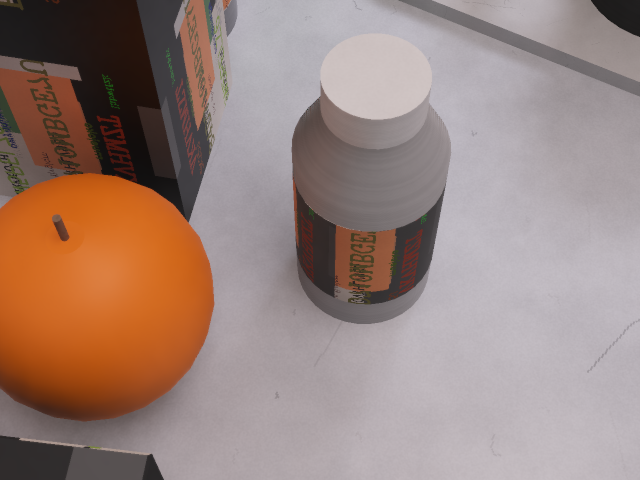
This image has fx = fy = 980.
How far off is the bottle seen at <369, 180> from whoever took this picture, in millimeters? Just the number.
272
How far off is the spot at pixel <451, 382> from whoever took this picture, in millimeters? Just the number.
327
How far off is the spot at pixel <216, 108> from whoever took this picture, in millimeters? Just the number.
372
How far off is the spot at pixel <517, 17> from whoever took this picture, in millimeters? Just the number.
402
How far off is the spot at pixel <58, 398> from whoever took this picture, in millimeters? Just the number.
279
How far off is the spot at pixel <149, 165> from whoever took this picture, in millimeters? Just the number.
328
